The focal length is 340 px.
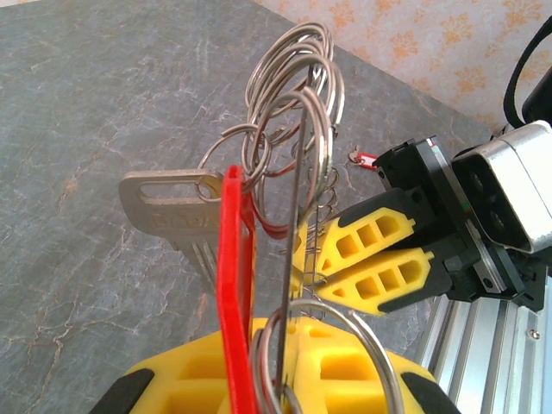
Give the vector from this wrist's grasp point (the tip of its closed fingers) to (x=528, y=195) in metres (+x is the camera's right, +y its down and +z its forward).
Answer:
(0.089, -0.039, 0.025)

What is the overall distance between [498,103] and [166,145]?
605 mm

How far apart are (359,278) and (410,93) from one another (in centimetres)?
54.5

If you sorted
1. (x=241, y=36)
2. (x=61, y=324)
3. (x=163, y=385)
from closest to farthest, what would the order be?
(x=163, y=385) → (x=61, y=324) → (x=241, y=36)

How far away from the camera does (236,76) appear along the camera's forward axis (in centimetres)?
52.2

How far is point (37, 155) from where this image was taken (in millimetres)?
346

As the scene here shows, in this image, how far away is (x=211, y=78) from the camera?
50.3 centimetres

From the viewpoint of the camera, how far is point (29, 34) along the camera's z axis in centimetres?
46.8

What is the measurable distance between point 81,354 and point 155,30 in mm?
504

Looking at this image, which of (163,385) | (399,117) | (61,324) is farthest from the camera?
(399,117)

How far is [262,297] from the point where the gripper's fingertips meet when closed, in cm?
21.8

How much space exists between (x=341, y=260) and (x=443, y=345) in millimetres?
213

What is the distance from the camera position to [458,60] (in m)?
0.624

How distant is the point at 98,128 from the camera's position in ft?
1.273

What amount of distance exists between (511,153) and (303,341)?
10.1cm

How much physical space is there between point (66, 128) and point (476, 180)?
402 millimetres

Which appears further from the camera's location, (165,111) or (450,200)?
(165,111)

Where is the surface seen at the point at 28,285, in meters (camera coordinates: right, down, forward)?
(-0.194, 0.061, 0.267)

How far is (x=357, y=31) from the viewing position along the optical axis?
0.695 m

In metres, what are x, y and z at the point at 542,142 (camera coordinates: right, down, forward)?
(0.094, -0.023, 0.117)

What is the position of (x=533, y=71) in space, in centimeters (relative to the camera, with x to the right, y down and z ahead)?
(44.3, -23.1, 56.9)

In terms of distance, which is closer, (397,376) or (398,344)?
(397,376)

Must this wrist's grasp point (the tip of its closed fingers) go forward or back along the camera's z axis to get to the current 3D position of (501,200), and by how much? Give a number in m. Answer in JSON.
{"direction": "forward", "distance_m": 0.032}

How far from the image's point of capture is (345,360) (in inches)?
2.80

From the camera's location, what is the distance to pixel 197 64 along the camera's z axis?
51.7cm

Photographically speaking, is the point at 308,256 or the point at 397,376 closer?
the point at 397,376

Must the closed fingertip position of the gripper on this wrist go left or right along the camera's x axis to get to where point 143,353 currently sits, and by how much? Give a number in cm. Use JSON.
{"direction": "left", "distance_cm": 9.9}
